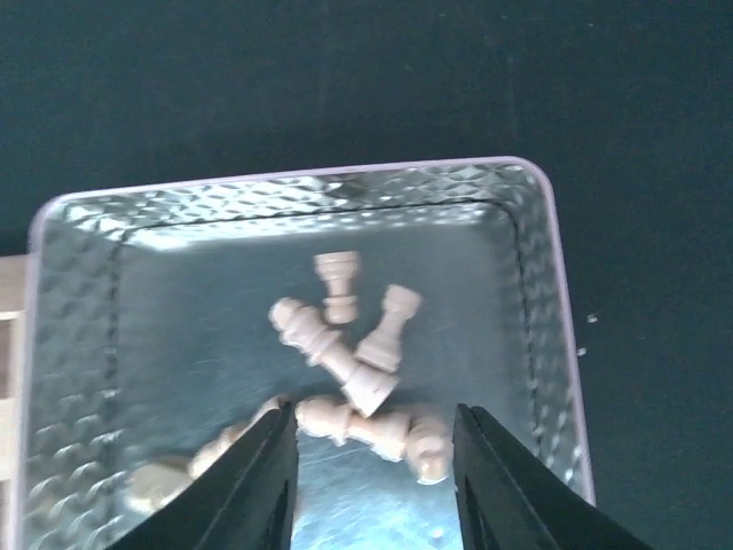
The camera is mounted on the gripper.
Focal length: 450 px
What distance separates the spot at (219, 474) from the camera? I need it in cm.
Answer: approximately 6.4 centimeters
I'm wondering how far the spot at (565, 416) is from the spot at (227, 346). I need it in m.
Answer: approximately 0.128 meters
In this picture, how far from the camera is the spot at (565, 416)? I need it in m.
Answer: approximately 0.139 meters
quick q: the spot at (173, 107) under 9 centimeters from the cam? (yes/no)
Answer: no
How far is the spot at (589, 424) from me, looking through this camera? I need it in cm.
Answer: approximately 17.0 centimeters
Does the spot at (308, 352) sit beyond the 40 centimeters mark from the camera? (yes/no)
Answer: no
